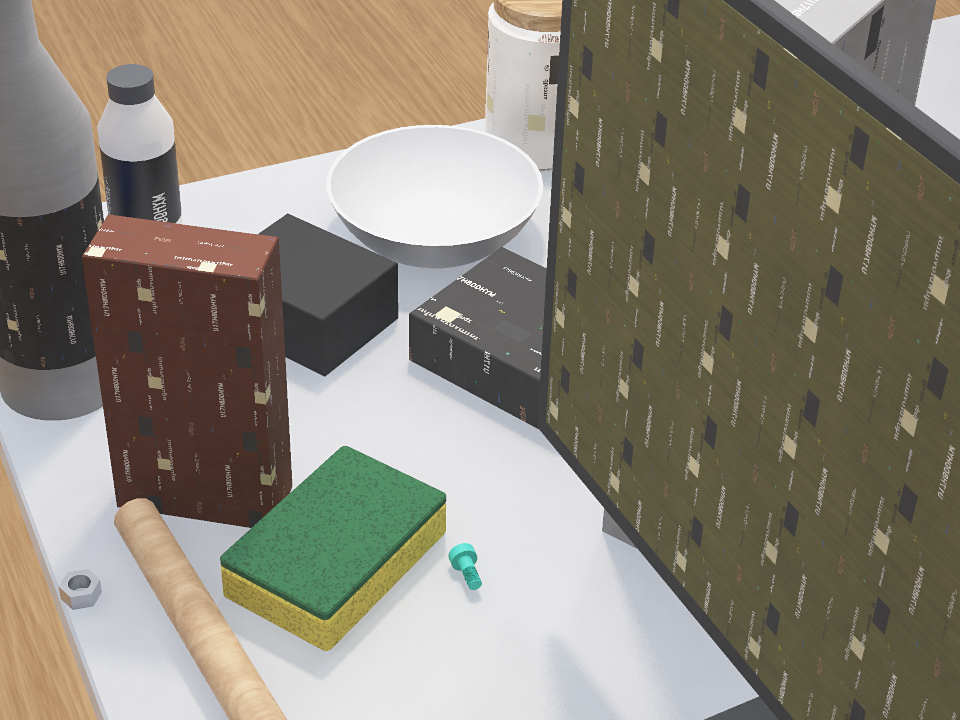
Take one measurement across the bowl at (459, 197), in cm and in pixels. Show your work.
Physical span ~ 14.3 cm
Edges: (329, 197), (541, 197)
Span in the image = 541 - 329 = 212 px
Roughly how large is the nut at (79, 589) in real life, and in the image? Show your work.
Physical span ~ 2.1 cm
Edges: (60, 592), (100, 586)
Span in the image = sqrt((100 - 60)**2 + (592 - 586)**2) = 40 px
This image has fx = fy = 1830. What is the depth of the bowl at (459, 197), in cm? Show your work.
Distance from the camera = focal length * physical span / span in the image = 1830 * 14.3 / 212 = 123.4 cm
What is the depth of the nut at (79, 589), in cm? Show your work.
Distance from the camera = focal length * physical span / span in the image = 1830 * 2.1 / 40 = 96.1 cm
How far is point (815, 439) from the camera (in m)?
0.719
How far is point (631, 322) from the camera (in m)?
0.831
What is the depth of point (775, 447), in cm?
74.8
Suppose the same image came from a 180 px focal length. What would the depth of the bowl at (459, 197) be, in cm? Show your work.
Distance from the camera = focal length * physical span / span in the image = 180 * 14.3 / 212 = 12.1 cm
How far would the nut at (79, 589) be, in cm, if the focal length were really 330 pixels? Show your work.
Distance from the camera = focal length * physical span / span in the image = 330 * 2.1 / 40 = 17.3 cm
